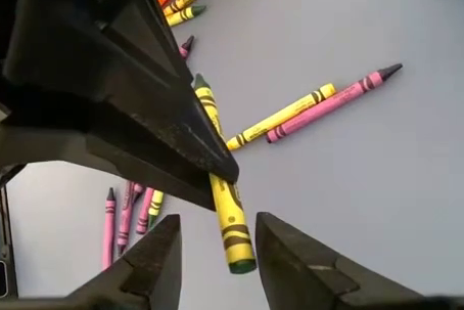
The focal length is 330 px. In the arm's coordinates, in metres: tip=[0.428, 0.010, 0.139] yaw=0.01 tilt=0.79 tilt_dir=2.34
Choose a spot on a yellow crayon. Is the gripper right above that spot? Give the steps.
Yellow crayon: pixel (225, 215)
Spot straight below the gripper: (217, 233)
Gap right in the picture ≈ 0.005 m
Gap up in the picture ≈ 0.005 m
Picture right, in the arm's axes = (cos(yaw), sin(yaw)) = (cos(0.01), sin(0.01)) = (1.000, 0.010)
Picture up, in the arm's axes = (-sin(yaw), cos(yaw)) = (-0.010, 1.000)
Move = gap right × picture right + gap up × picture up = 0.005 × (1.000, 0.010) + 0.005 × (-0.010, 1.000) = (0.005, 0.005) m
Goal = tip + move = (0.428, 0.010) + (0.005, 0.005) = (0.433, 0.015) m
Distance to move = √(0.005² + 0.005²) = 0.007 m
Lined up (within 0.02 m)? 0.007 < 0.02, so yes
